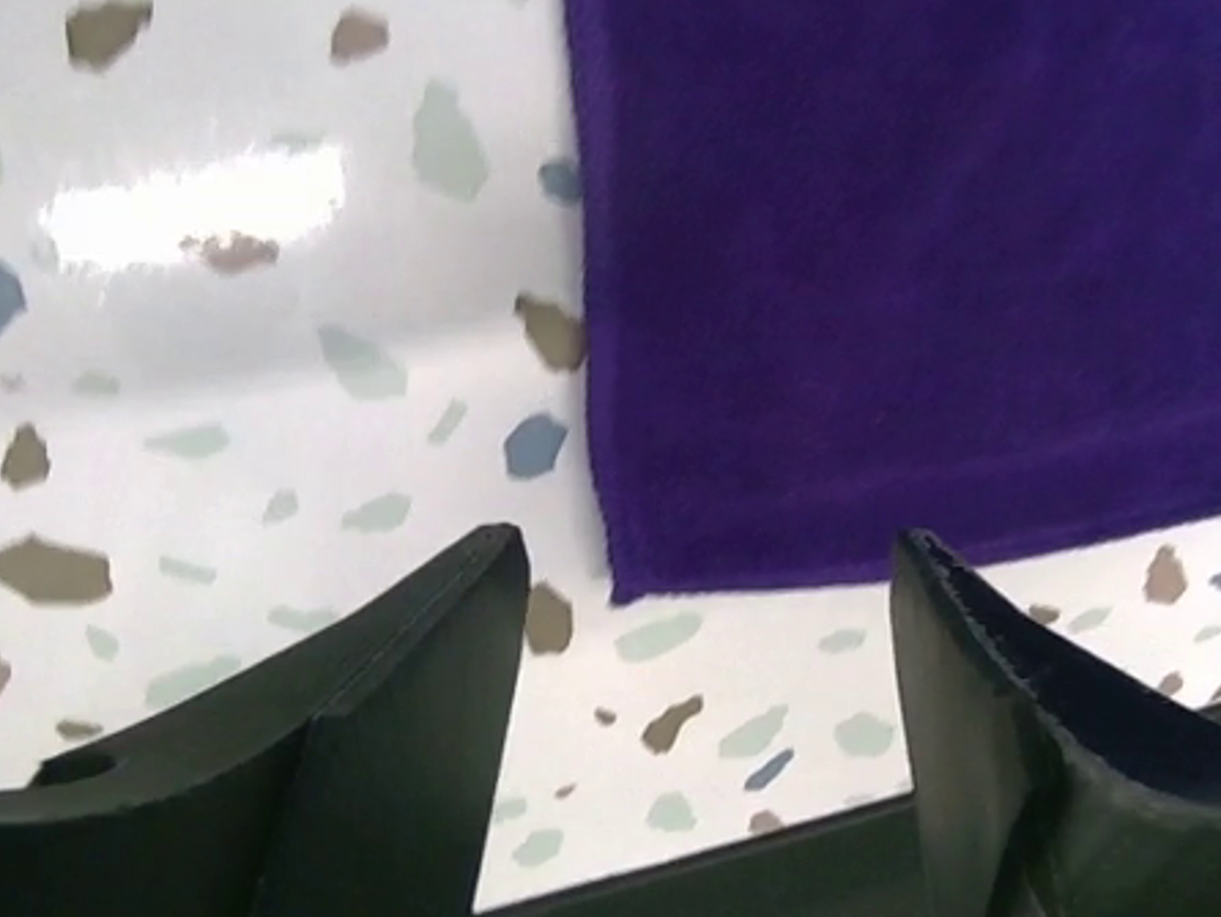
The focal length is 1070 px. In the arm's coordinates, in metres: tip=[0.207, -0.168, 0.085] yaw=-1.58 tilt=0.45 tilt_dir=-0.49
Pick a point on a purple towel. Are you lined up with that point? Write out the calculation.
Purple towel: at (1101, 99)
Going straight down, the gripper lands at: (635, 335)
Error right in the picture: about 0.097 m
Error up in the picture: about 0.043 m
Picture right, in the arm's axes = (cos(yaw), sin(yaw)) = (cos(-1.58), sin(-1.58)) = (-0.009, -1.000)
Picture up, in the arm's axes = (-sin(yaw), cos(yaw)) = (1.000, -0.009)
Move = error right * picture right + error up * picture up = 0.097 * (-0.009, -1.000) + 0.043 * (1.000, -0.009) = (0.042, -0.097) m
Goal = tip + move = (0.207, -0.168) + (0.042, -0.097) = (0.249, -0.265) m
Distance to move = sqrt(0.042^2 + (-0.097)^2) = 0.106 m
Lined up (within 0.02 m)? 0.106 >= 0.02, so no
